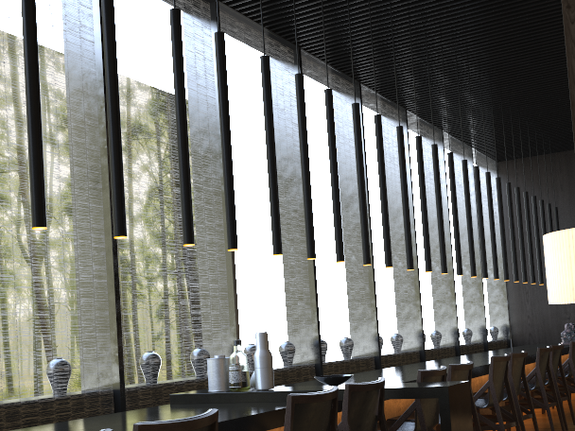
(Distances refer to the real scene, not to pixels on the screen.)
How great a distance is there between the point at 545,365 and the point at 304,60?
386 centimetres

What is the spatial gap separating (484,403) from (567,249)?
4.41m

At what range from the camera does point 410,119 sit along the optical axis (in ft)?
37.7

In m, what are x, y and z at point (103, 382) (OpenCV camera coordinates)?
(-1.21, 1.10, 5.42)

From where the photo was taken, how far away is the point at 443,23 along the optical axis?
8.15 meters

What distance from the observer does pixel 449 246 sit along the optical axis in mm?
12228

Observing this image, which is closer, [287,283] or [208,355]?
[208,355]

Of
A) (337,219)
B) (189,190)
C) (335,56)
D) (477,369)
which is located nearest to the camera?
(189,190)

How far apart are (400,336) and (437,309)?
4.95 feet

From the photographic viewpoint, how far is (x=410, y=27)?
8205 millimetres

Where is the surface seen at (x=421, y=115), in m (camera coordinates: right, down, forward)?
(1.81, -1.34, 11.57)

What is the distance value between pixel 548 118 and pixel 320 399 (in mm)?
9584

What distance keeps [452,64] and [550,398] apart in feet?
12.5

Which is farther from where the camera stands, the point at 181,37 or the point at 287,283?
the point at 287,283

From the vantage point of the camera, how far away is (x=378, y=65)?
9339 millimetres

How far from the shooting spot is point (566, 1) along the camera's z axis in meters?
2.93

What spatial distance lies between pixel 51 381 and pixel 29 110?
89.6 inches

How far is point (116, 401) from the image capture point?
215 inches

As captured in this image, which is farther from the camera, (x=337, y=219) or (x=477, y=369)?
(x=477, y=369)

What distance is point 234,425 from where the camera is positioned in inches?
151

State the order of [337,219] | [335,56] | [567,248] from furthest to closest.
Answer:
[335,56] > [337,219] > [567,248]

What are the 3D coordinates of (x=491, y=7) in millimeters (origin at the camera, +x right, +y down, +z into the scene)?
(1844, -1878, 7836)

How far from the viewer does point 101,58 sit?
5794 mm
